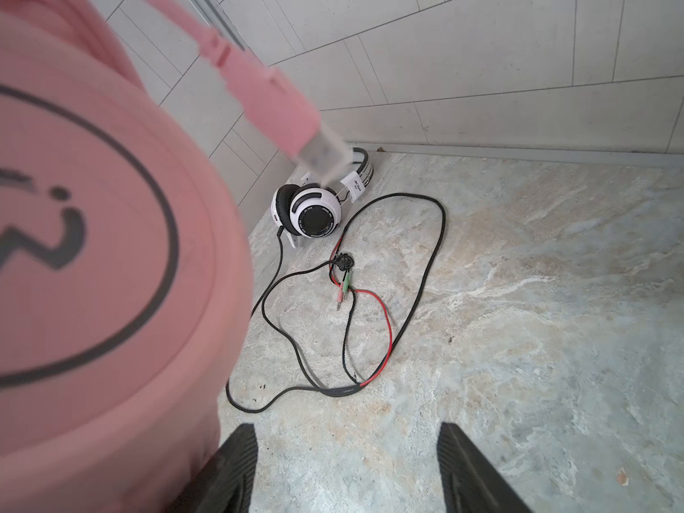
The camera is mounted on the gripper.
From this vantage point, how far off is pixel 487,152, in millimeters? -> ~478 millimeters
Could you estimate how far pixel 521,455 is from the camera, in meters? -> ~0.265 meters
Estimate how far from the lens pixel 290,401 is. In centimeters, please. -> ~44.4 centimeters
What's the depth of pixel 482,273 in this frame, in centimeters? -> ~37.6 centimeters
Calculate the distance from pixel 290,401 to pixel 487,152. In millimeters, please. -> ~491 millimeters
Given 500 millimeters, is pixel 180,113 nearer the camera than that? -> no
